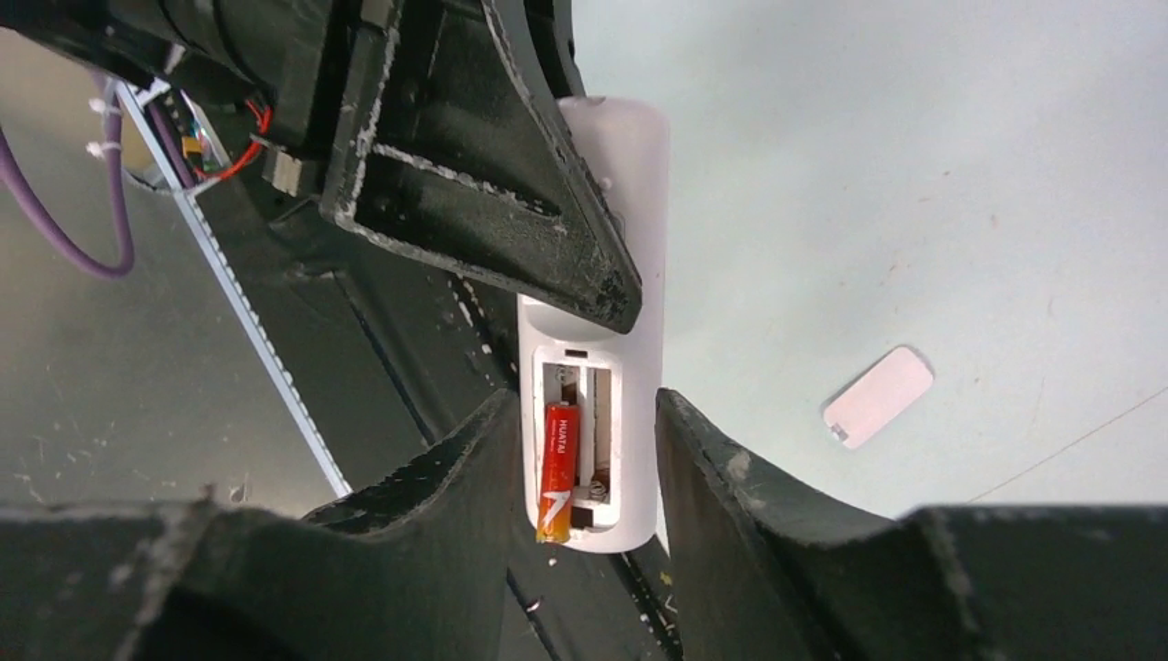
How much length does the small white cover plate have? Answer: Approx. 6.2 cm.
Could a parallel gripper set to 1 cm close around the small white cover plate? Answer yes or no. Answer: No.
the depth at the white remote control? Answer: Approx. 15.7 cm.
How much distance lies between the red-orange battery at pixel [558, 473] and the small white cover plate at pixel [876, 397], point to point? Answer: Approx. 21.7 cm.
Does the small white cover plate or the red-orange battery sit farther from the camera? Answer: The small white cover plate.
